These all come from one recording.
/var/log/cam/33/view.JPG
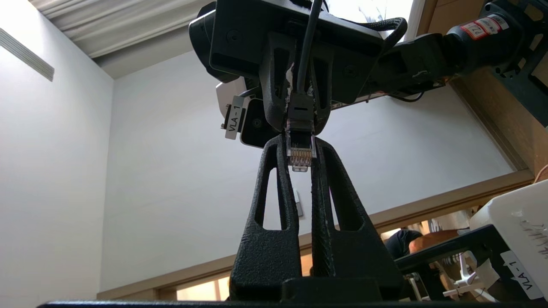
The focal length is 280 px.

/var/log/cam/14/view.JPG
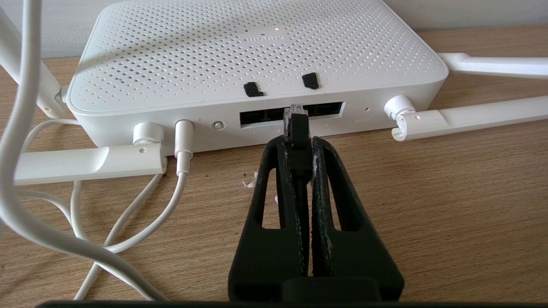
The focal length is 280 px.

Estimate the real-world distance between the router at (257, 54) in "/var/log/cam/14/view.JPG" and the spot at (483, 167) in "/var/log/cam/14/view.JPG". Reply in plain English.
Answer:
Roughly 0.5 feet in a straight line.
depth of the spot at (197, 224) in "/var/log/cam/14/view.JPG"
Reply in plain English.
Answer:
Approximately 0.4 feet.
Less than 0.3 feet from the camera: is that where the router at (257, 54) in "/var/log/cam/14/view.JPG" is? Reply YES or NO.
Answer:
NO
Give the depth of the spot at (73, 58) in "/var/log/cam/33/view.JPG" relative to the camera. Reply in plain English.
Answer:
Around 7.5 feet.
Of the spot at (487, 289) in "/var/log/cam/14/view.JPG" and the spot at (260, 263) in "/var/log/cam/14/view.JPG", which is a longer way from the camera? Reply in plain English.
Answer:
That would be the spot at (487, 289) in "/var/log/cam/14/view.JPG".
